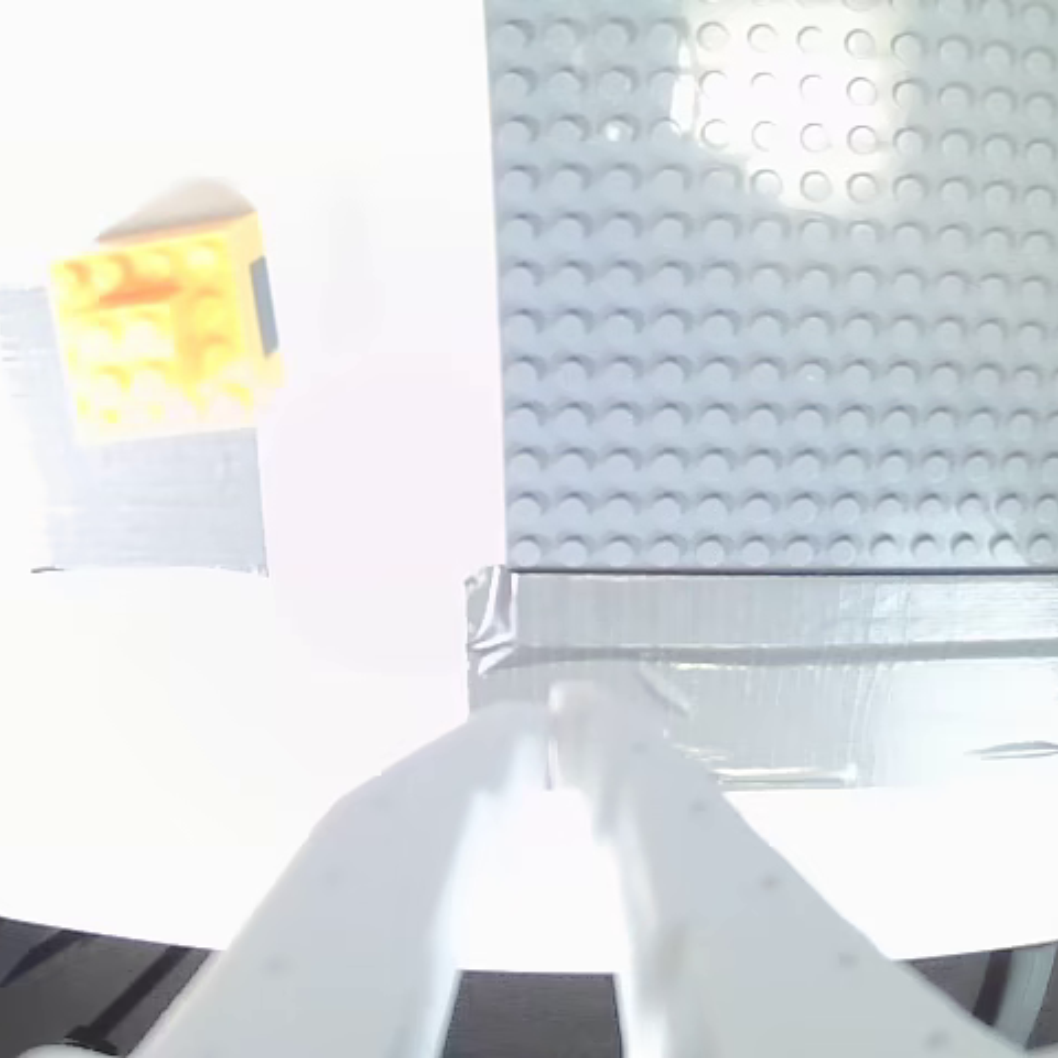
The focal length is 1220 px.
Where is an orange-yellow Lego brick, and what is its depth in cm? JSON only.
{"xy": [157, 314], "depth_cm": 17.7}
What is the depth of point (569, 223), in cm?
19.0
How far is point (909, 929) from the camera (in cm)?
23.3
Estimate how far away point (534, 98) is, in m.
0.18
